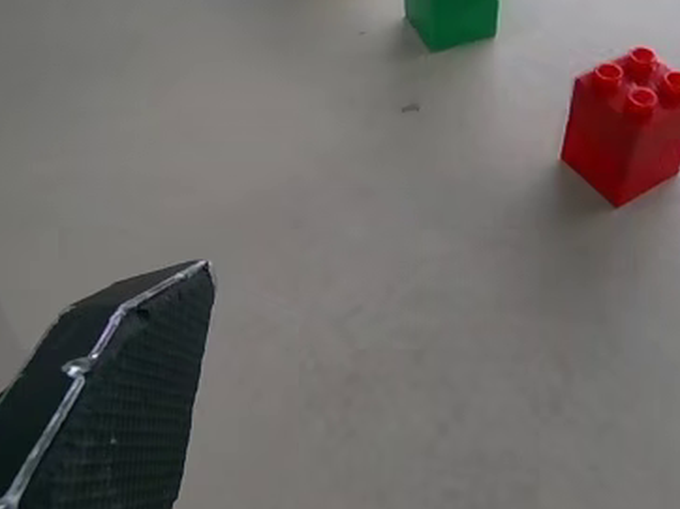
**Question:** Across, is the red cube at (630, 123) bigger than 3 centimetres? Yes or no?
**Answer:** Yes

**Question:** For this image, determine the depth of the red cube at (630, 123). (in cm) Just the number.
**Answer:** 23.3

